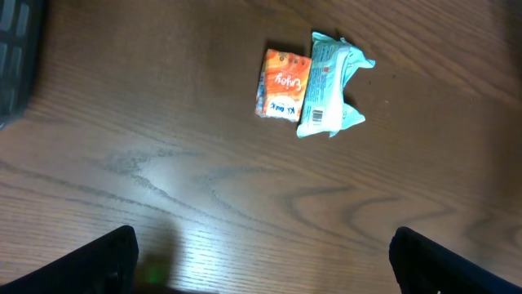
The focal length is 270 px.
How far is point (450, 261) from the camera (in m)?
0.067
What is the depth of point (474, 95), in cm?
40.0
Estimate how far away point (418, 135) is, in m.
0.389
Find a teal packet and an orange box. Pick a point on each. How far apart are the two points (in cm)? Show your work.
Teal packet: pixel (329, 115), depth ~ 31.4 cm
Orange box: pixel (285, 70), depth ~ 29.7 cm
Gap in the image plane ~ 7.1 cm
Depth gap = 31.4 - 29.7 = 1.7 cm
Total distance = sqrt(gap in the image plane**2 + depth gap**2) = sqrt(7.1**2 + 1.7**2) = 7.3 cm
